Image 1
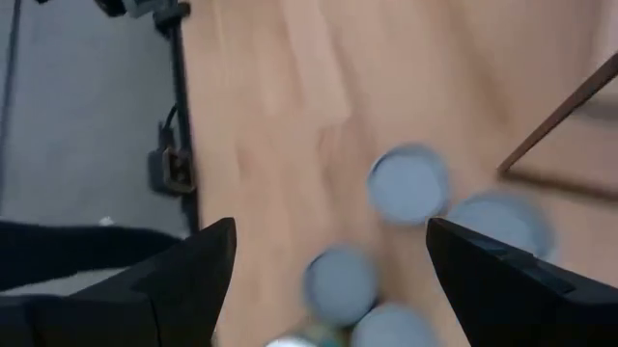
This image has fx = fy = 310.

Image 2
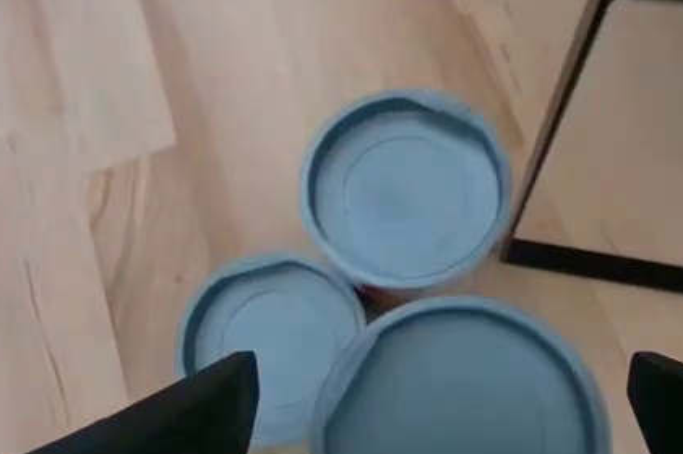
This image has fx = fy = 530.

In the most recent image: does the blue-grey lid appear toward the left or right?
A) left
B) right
B)

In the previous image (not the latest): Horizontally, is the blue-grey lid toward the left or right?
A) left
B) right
B)

